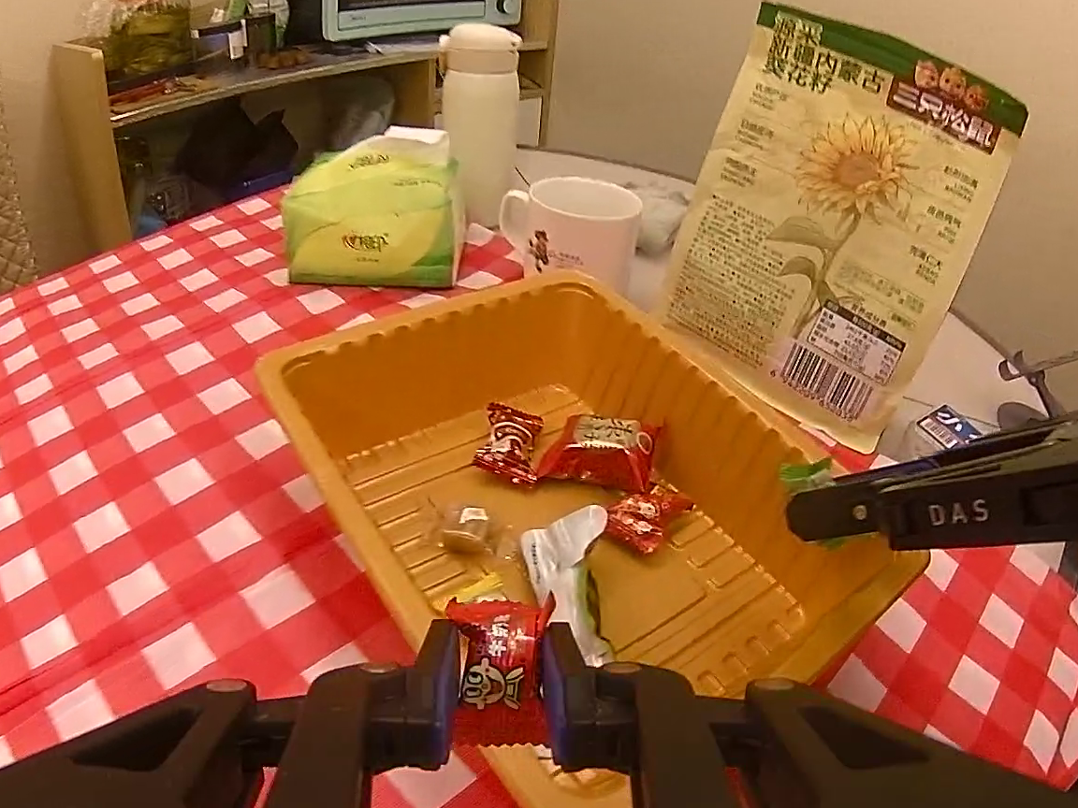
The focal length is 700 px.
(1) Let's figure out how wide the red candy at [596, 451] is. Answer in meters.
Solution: 0.035 m
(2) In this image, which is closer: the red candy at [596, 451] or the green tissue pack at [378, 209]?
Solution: The red candy
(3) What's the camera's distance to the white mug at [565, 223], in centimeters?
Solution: 45.8 cm
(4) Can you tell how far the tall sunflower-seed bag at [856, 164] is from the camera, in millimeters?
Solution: 371 mm
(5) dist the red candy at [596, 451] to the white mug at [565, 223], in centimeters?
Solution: 18.6 cm
